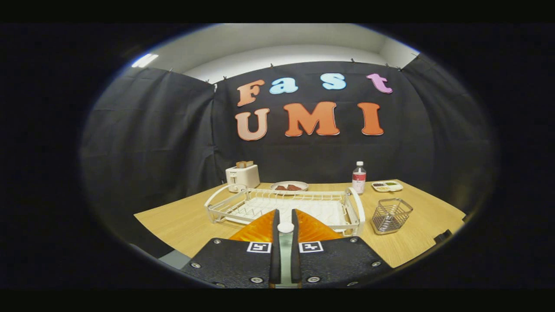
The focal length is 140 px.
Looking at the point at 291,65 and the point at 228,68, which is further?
the point at 228,68

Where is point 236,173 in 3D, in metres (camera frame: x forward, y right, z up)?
(0.709, -0.230, -0.072)

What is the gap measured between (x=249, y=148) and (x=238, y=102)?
0.460 meters

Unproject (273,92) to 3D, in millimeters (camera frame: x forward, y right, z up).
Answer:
(943, -53, 589)

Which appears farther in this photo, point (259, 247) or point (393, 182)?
point (393, 182)

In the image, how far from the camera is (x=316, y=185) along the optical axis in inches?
33.14

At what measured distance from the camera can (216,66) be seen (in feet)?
3.829

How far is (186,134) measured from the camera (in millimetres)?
893

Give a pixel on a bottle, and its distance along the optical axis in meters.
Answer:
(358, 177), 0.554 meters

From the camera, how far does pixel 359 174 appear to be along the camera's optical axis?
0.551 metres

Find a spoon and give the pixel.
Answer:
[285,242]

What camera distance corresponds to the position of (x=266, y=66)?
1.001 meters

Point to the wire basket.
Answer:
(391,215)

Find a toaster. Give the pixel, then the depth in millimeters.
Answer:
(242, 177), 711 millimeters

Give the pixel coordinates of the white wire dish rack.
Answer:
(347, 204)

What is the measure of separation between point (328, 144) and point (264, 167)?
0.473m

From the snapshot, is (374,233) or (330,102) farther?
(330,102)

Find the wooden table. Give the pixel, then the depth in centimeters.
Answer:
[182, 220], 37.5 centimeters

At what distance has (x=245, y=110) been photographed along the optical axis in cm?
102.4

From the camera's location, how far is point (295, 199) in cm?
60.5

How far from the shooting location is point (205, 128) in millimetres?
1041

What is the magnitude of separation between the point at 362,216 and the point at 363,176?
35.7cm

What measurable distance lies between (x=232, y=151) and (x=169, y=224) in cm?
83.6
